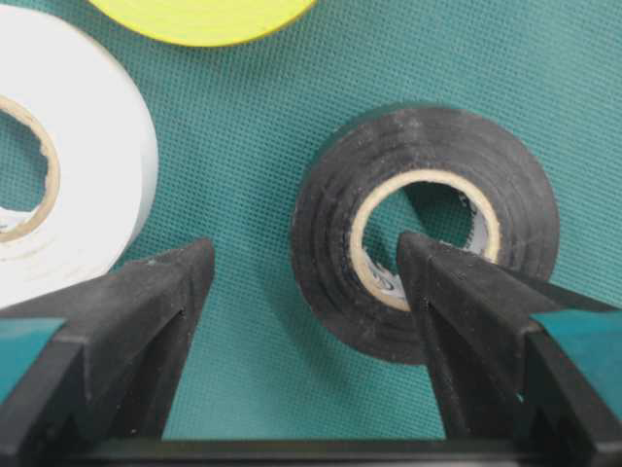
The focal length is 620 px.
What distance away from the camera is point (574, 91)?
161 millimetres

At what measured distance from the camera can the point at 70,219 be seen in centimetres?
15.3

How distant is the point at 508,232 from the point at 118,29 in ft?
0.365

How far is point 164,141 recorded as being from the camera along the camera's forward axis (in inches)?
6.53

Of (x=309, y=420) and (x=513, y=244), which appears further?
(x=309, y=420)

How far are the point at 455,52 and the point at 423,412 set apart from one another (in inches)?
4.12

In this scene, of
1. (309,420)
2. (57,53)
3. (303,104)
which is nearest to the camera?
(57,53)

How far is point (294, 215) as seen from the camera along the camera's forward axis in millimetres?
152

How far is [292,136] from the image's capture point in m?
0.165

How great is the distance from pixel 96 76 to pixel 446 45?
0.087 meters

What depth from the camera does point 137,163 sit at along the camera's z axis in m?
0.150

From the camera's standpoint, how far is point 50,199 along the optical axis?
0.152 metres

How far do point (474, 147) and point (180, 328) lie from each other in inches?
3.16

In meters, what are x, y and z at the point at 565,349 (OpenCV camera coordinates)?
(0.036, 0.016, 0.084)

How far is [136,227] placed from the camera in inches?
6.25

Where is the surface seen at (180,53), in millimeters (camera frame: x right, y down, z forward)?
(-31, -45, 160)

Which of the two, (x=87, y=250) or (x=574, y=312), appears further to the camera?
(x=87, y=250)

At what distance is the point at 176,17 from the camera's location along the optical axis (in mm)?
139

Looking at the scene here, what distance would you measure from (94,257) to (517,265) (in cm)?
10.6

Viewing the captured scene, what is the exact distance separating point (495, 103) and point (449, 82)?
13 mm

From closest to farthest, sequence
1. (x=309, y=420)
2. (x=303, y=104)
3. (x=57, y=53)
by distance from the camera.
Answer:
(x=57, y=53) → (x=303, y=104) → (x=309, y=420)

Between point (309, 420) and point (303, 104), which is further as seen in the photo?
point (309, 420)

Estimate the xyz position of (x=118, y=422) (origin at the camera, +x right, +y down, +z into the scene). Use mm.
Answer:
(-33, 35, 111)
